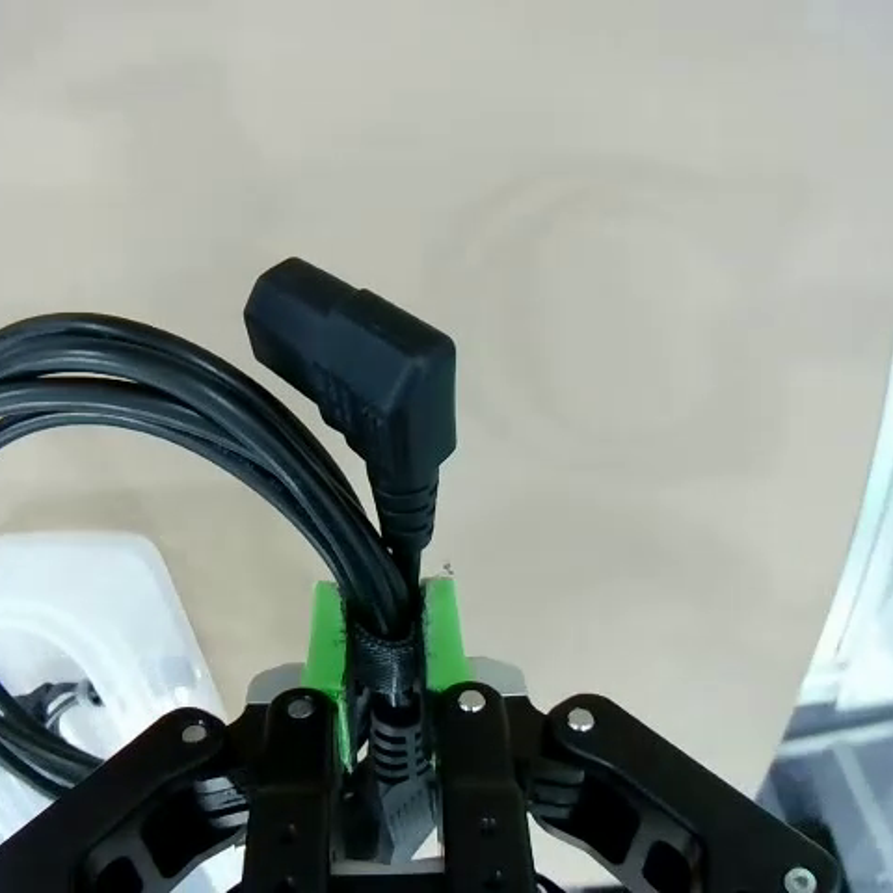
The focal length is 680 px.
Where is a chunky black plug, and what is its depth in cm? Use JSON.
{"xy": [373, 363], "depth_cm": 10.4}
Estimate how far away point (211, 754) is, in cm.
9.5
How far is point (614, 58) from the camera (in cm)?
25.2
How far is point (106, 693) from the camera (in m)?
0.28
